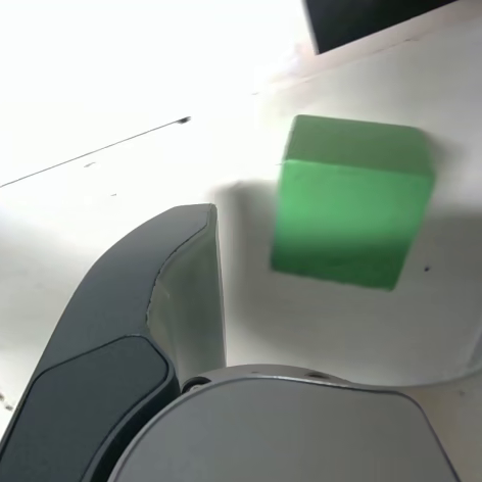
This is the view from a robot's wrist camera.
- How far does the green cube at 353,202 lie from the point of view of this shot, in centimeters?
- Roughly 10.8 cm
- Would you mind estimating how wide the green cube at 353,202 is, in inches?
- Roughly 1.5 in
